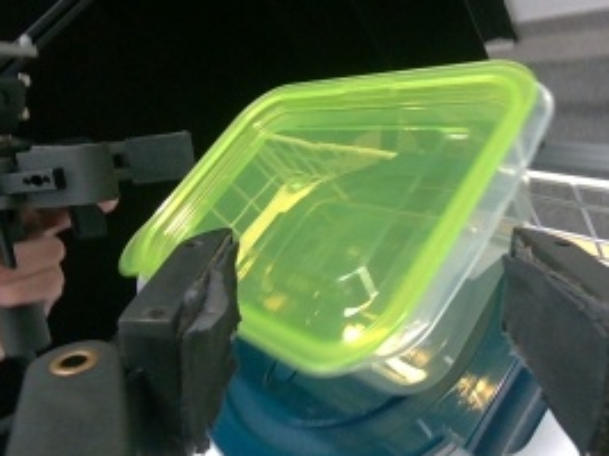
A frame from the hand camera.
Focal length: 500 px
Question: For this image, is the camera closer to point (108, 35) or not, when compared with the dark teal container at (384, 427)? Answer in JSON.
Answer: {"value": false}

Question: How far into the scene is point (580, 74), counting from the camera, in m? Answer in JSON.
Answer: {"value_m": 1.579}

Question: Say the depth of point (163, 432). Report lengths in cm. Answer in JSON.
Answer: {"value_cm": 7.4}

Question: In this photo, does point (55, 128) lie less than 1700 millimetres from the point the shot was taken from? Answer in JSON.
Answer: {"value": true}

